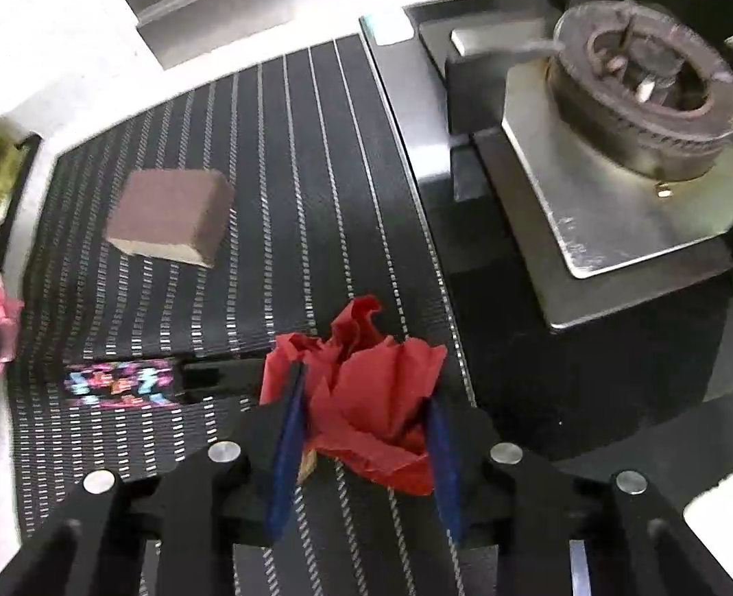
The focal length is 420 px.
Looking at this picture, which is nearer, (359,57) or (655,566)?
(655,566)

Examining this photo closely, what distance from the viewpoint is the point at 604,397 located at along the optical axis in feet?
0.505

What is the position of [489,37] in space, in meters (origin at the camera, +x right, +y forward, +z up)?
(0.083, 0.233, 0.172)

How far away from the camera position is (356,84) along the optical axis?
0.824ft

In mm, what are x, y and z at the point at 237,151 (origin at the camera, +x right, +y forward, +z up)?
(-82, 248, 92)

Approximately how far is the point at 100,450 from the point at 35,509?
84mm

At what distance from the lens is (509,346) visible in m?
0.172

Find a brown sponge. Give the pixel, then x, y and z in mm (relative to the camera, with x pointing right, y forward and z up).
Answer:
[173,216], at (-104, 207, 43)

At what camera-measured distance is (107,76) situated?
0.293 m

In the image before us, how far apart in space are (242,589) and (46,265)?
26.3 cm

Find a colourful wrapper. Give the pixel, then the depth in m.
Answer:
(119, 385), 0.177 m

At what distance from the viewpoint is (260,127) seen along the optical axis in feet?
0.830

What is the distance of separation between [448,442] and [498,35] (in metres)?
0.262

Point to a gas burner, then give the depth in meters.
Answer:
(646,89), 0.162 meters

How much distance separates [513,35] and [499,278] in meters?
0.177

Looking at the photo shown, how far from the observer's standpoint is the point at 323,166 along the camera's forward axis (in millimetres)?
230

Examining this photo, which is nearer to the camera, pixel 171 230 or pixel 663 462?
pixel 663 462

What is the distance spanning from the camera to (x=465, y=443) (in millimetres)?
85

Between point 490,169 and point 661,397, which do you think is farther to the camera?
point 490,169

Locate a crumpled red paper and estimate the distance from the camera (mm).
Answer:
(369, 387), 101 mm

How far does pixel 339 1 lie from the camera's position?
0.284 meters
